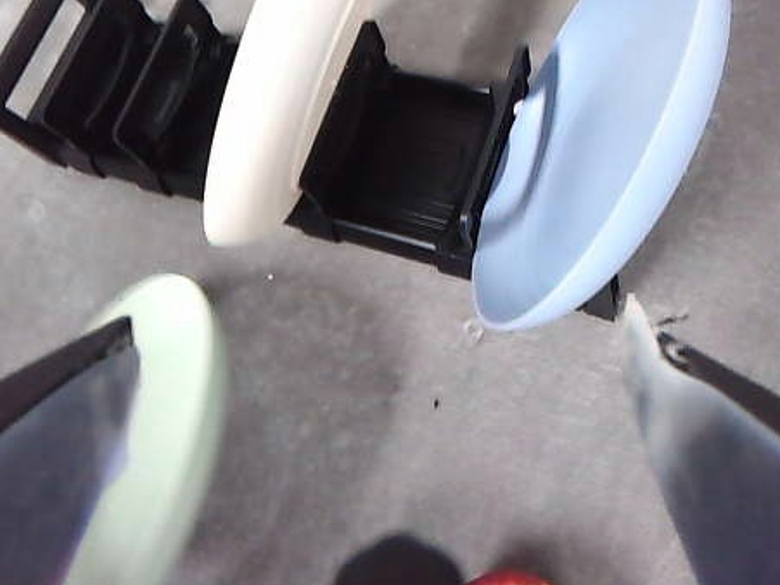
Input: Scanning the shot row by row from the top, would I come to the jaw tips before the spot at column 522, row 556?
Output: Yes.
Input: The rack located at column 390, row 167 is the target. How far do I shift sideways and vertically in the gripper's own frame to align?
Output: The gripper should go 0.2 cm right and 8.6 cm down.
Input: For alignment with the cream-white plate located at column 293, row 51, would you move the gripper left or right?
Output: Should be left.
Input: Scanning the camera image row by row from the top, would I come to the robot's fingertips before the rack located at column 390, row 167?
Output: No.
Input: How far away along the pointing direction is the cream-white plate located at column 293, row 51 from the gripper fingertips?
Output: Roughly 19.5 cm ahead of the tips.
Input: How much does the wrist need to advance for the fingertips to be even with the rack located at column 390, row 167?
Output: Approx. 32.8 cm.
